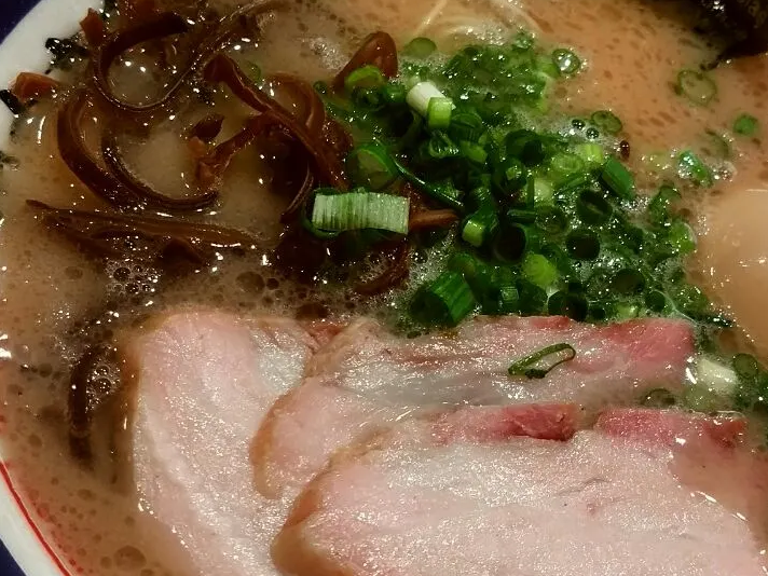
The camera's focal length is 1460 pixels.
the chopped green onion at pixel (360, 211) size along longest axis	2 cm
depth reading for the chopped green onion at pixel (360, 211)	27 cm
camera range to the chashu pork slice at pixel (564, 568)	25 cm
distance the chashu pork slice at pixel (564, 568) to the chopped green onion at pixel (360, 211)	8 cm
